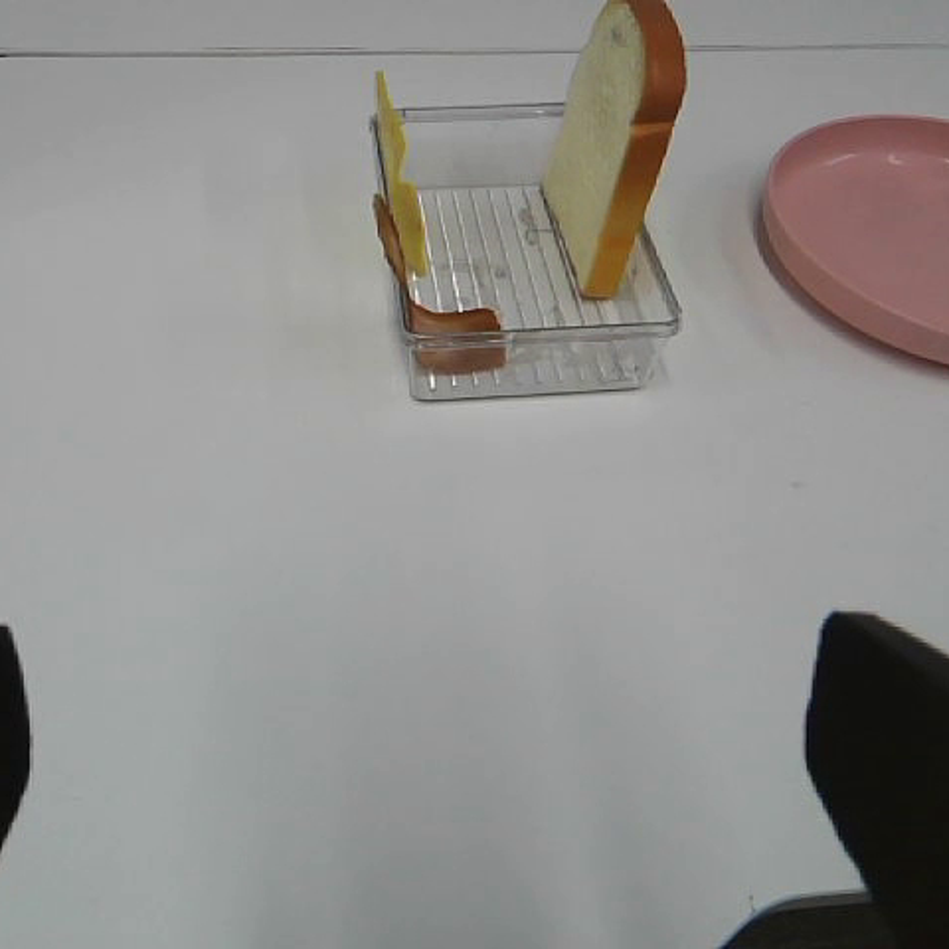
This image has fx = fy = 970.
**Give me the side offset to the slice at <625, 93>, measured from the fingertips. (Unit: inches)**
right by 4.1in

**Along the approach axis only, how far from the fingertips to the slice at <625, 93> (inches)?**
about 15.4in

